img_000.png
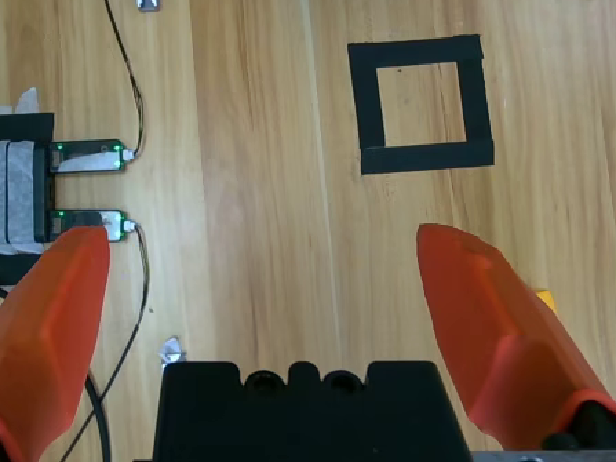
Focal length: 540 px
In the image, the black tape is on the right.
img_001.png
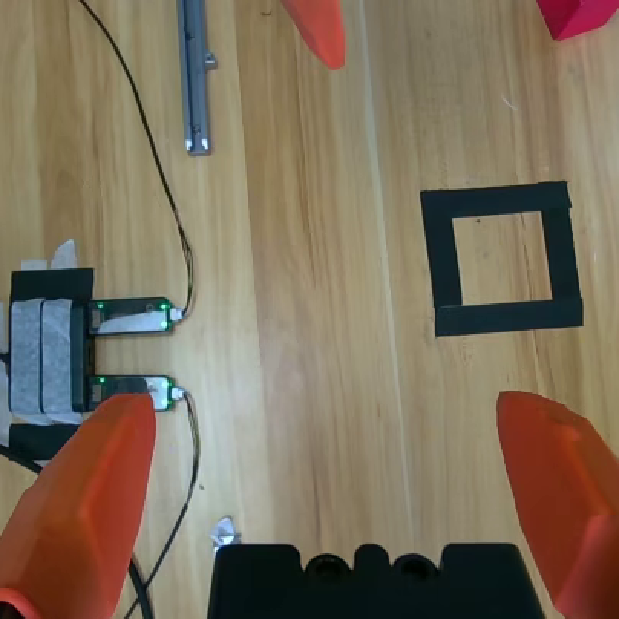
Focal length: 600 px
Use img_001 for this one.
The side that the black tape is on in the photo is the right.
